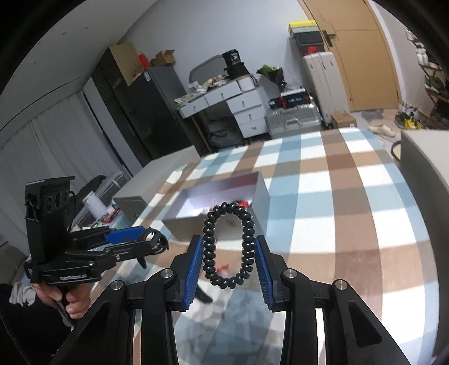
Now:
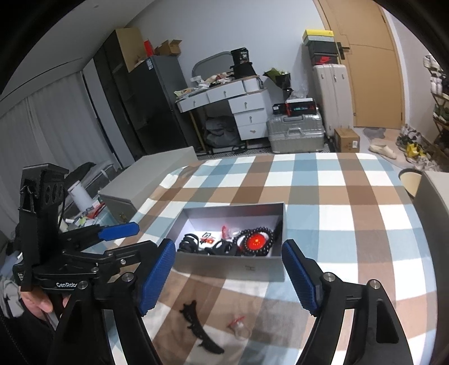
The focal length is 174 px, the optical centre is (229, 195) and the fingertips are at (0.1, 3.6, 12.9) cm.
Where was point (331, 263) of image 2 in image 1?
[308, 218]
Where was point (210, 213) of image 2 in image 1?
[204, 190]
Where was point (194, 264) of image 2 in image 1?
[189, 229]
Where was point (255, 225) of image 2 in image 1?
[239, 195]
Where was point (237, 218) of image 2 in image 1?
[225, 191]
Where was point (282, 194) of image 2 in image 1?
[268, 171]
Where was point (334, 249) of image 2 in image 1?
[311, 206]
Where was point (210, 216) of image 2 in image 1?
[205, 193]
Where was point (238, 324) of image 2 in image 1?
[223, 272]
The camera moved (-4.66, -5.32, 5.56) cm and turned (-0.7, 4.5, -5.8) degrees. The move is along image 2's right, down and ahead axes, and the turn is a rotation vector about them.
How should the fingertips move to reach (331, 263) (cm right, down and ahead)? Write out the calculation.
Same point in image 1: (308, 218)
Lens distortion: too large to triangulate
Estimated depth ≈ 20.4 cm
Right of the camera ≈ 14.7 cm
Down from the camera ≈ 9.8 cm
From the fingertips = (right, down, depth) − fingertips = (14.7, 9.8, 20.4) − (0.1, 3.6, 12.9) = (14.6, 6.2, 7.5) cm
Between the fingers? no
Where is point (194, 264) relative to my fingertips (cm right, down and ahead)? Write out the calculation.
Same point in image 1: (189, 229)
Lens distortion: too large to triangulate
Estimated depth ≈ 23.5 cm
Right of the camera ≈ -5.1 cm
Down from the camera ≈ 10.1 cm
From the fingertips = (right, down, depth) − fingertips = (-5.1, 10.1, 23.5) − (0.1, 3.6, 12.9) = (-5.2, 6.5, 10.6) cm
Between the fingers? no
